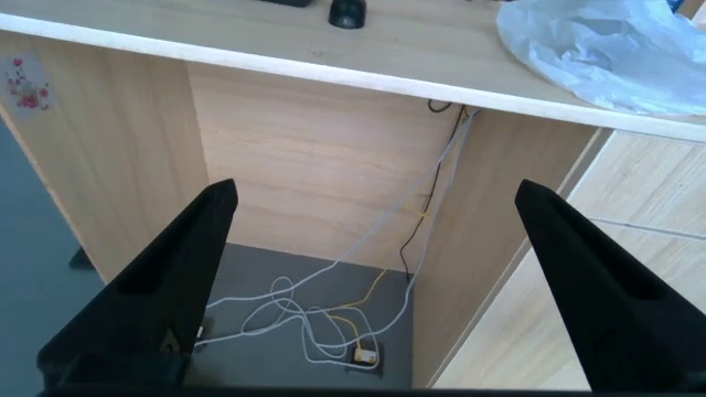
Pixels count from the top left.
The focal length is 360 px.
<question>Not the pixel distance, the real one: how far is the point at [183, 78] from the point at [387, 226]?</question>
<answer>about 73.1 centimeters</answer>
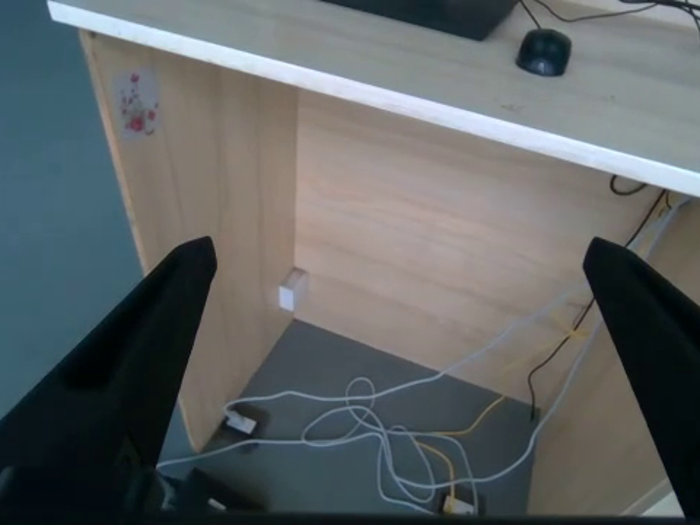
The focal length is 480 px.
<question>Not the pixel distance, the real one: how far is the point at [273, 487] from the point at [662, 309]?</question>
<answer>about 115.8 centimeters</answer>
